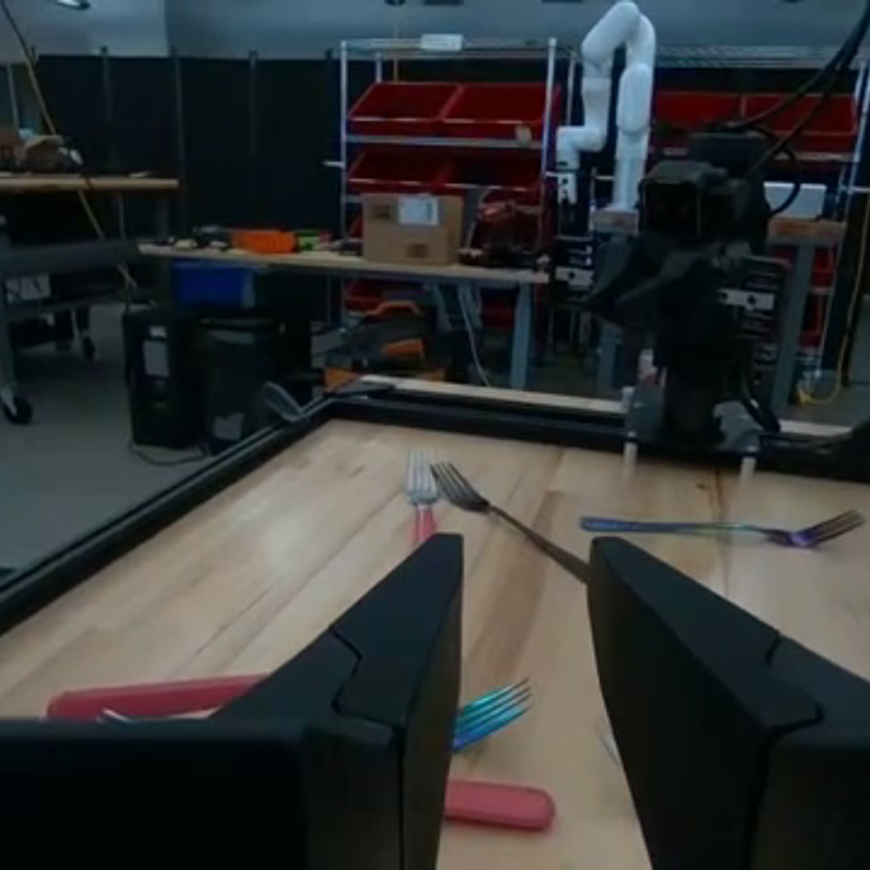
Along the approach direction, how far must the gripper still advance to reach the red handle at (187, 697)?
20.2 cm.

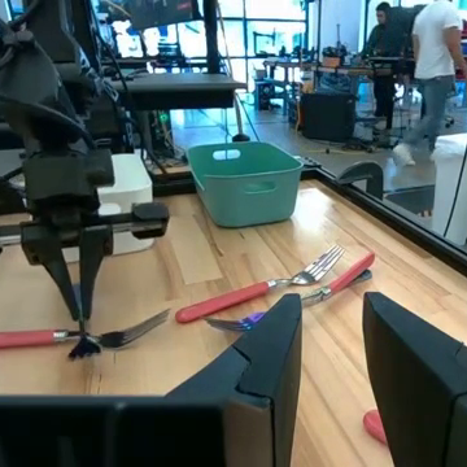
Along the approach direction, how far must the gripper still advance to reach the red handle at (209, 306)?
25.7 cm.

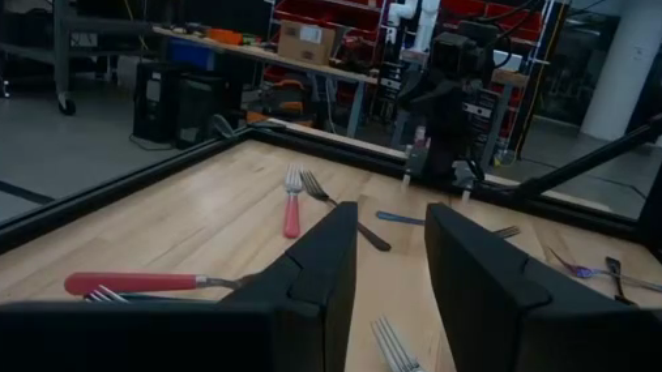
Along the approach direction, how far must the gripper still advance to reach the red handle at (84, 283)?
17.8 cm.

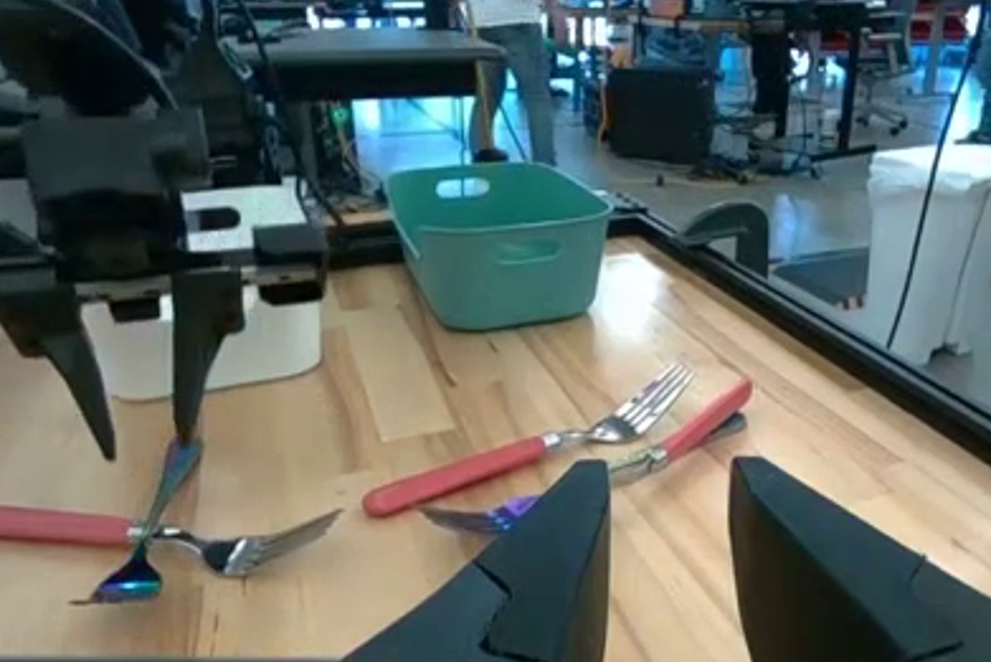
Along the approach direction, how far must the gripper still advance to reach the blue iridescent utensil at (130, 584)?
17.9 cm.

